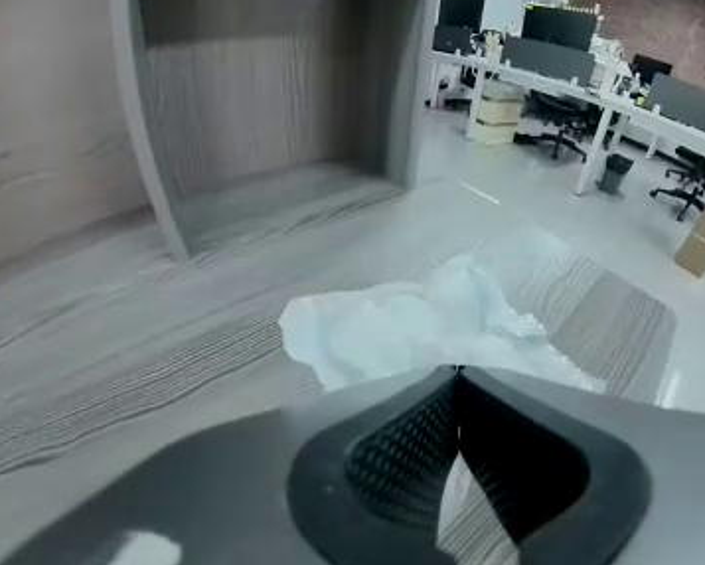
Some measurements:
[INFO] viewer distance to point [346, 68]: 13 inches.
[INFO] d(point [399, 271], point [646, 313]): 9 inches.
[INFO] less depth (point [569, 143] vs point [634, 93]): Point [634, 93].
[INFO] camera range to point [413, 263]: 10 inches.
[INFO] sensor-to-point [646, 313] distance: 7 inches.
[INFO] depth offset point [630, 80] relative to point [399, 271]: 38 inches.
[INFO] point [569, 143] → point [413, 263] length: 132 inches.
